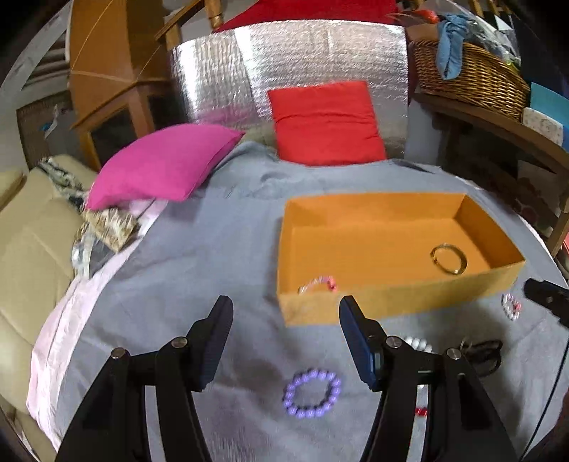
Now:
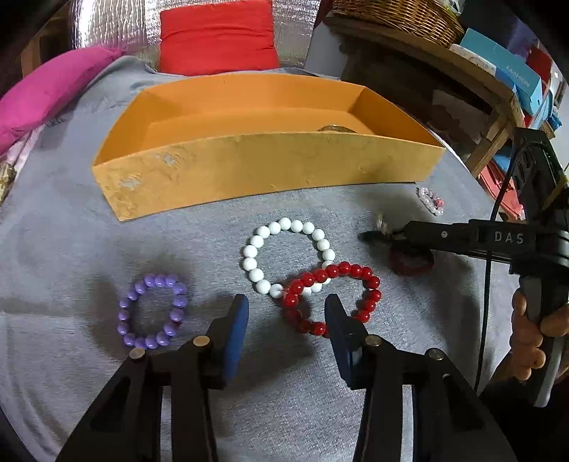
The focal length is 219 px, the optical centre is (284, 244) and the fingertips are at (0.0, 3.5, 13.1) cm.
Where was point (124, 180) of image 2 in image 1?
[302, 306]
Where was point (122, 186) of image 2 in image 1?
[299, 309]
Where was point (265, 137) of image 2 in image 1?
[405, 287]
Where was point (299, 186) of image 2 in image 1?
[418, 310]
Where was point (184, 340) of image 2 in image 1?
[334, 413]
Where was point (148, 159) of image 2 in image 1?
[325, 297]
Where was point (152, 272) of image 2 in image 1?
[316, 369]
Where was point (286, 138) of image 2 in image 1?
[418, 286]
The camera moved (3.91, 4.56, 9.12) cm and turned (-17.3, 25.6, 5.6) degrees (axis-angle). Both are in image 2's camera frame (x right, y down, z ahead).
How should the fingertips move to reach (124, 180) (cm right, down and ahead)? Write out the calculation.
Match in image 1: (302, 306)
Lens distortion: too large to triangulate
Estimated depth ~ 12.1 cm
Right of the camera ~ -11.5 cm
Down from the camera ~ -4.6 cm
Offset = (right, down, depth) - fingertips = (-11.5, -4.6, 12.1) - (0.0, 3.5, 13.1) = (-11.5, -8.1, -1.0) cm
Between the fingers? no
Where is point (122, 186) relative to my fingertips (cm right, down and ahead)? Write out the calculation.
Match in image 1: (299, 309)
Lens distortion: too large to triangulate
Estimated depth ~ 12.5 cm
Right of the camera ~ -12.0 cm
Down from the camera ~ -4.3 cm
Offset = (right, down, depth) - fingertips = (-12.0, -4.3, 12.5) - (0.0, 3.5, 13.1) = (-12.0, -7.8, -0.6) cm
Between the fingers? no
